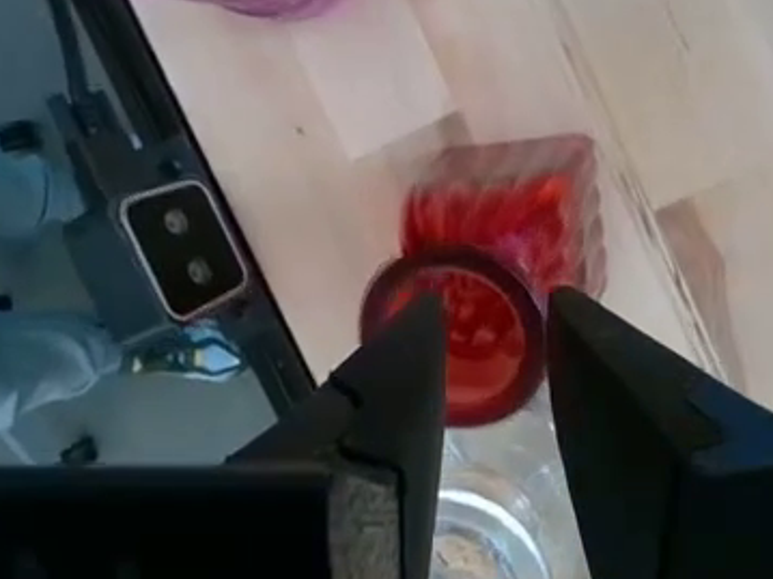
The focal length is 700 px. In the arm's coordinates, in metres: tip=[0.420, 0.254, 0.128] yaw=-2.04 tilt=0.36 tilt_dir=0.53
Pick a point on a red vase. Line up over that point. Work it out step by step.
Red vase: at (479, 276)
Going straight down, the gripper lands at: (545, 249)
Offset right in the picture: about -0.008 m
Offset up in the picture: about 0.000 m
Picture right, in the arm's axes = (cos(yaw), sin(yaw)) = (cos(-2.04), sin(-2.04)) = (-0.452, -0.892)
Picture up, in the arm's axes = (-sin(yaw), cos(yaw)) = (0.892, -0.452)
Move = offset right * picture right + offset up * picture up = -0.008 * (-0.452, -0.892) + 0.000 * (0.892, -0.452) = (0.004, 0.007) m
New position = tip + move = (0.420, 0.254) + (0.004, 0.007) = (0.424, 0.261) m
Length of the move = sqrt(0.004^2 + 0.007^2) = 0.008 m
Lined up already (within 0.02 m)? 0.008 < 0.02, so yes
